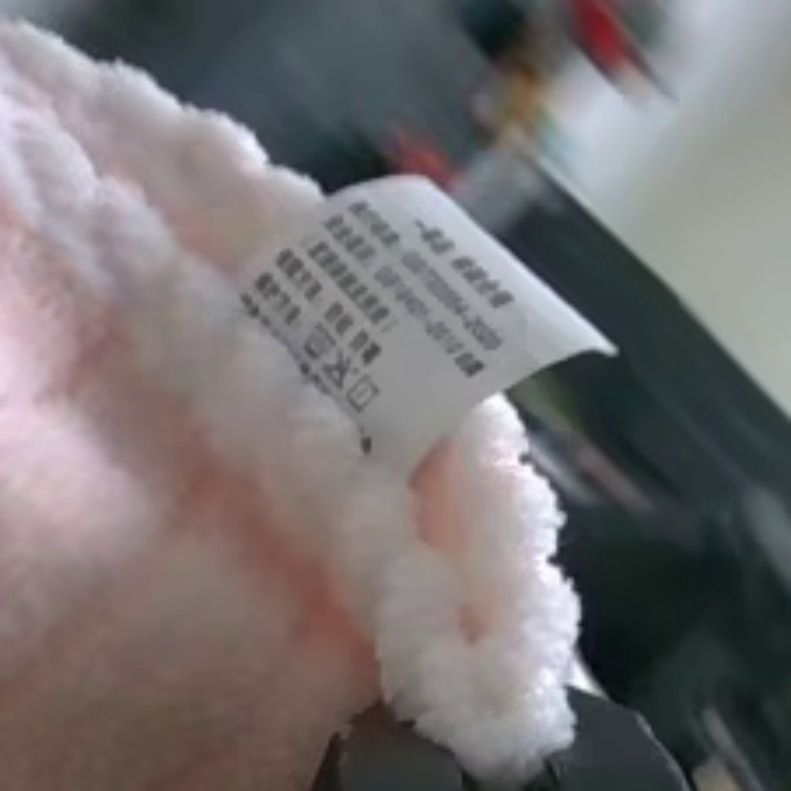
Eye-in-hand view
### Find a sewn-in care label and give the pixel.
(414, 316)

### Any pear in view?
no

